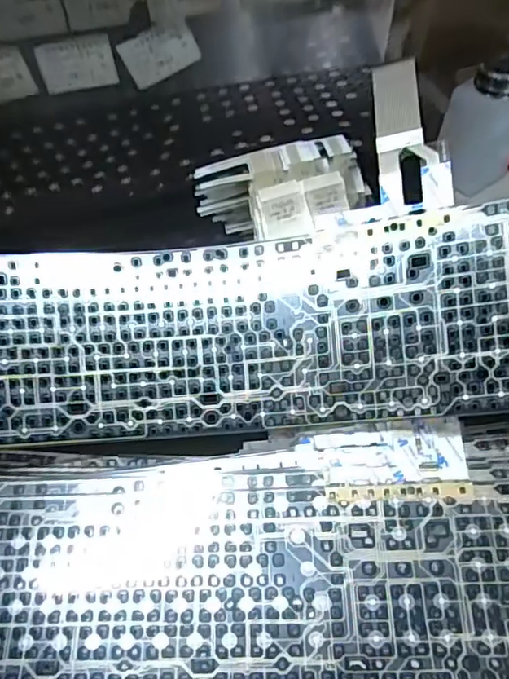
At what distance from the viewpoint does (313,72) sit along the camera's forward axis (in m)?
0.534

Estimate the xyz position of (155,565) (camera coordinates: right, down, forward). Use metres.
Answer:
(-0.058, 0.133, 0.299)

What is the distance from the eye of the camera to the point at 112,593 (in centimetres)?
29.0

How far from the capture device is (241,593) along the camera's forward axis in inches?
11.34

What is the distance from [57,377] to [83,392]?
19 mm

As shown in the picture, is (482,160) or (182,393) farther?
(482,160)

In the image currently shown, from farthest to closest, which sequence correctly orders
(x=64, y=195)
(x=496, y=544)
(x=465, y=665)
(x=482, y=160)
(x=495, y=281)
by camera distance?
(x=482, y=160) > (x=64, y=195) > (x=495, y=281) > (x=496, y=544) > (x=465, y=665)

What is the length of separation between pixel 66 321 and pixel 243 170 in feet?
0.568

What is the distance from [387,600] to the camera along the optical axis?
0.929ft

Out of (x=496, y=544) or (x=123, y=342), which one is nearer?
(x=496, y=544)

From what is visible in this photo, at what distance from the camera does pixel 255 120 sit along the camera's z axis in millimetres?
468

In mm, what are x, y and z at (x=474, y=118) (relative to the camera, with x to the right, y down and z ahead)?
(183, -178, 494)

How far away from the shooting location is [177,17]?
481 millimetres

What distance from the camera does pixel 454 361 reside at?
1.063ft

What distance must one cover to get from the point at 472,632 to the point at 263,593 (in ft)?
0.377

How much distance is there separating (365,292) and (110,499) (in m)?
0.203

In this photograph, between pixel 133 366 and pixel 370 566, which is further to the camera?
pixel 133 366

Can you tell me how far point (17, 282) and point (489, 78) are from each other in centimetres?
39.2

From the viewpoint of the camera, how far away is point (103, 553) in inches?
11.98

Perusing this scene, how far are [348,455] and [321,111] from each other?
11.16 inches

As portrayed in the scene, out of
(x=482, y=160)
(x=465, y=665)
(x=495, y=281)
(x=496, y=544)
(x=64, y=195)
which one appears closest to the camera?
(x=465, y=665)

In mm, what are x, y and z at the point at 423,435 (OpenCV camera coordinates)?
(105, 62, 334)

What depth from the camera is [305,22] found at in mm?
513
